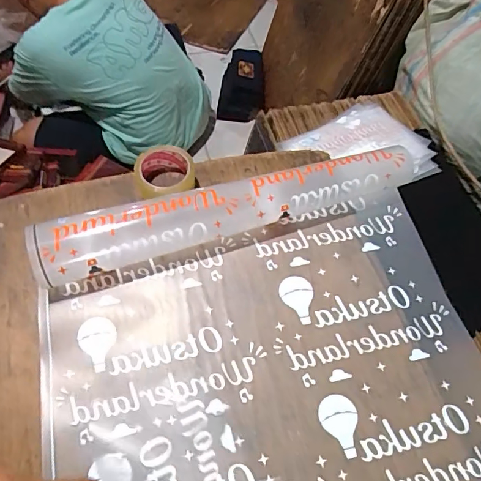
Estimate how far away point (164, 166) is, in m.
0.684
